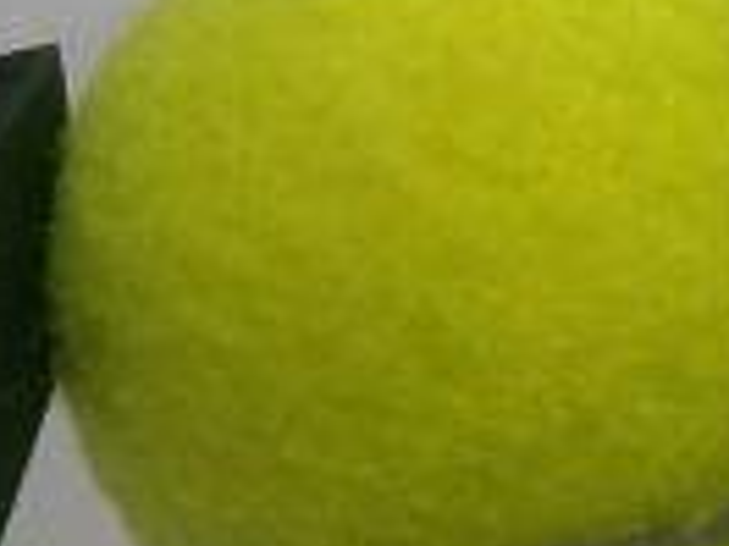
camera to point [455, 267] longer than camera to point [41, 250]? Reply YES or NO.
NO
Using depth, how far is point [41, 250] from point [85, 228] (centimeters)?
0.9
Estimate how far point [455, 267] lies from point [439, 333] in the physical scene. (in centimeters)
0.5
Tell me if point [85, 228] is nearer to the camera than 3.9 cm. Reply YES or NO.
NO
From this vantage point, how far off is point [621, 91] (centimeters)?
8.2
Tell me how far into the scene point [439, 333] sits, measured from the camera. (in centimeters)
8.0
Depth estimate for point [571, 427], please. (in centimeters)
8.1
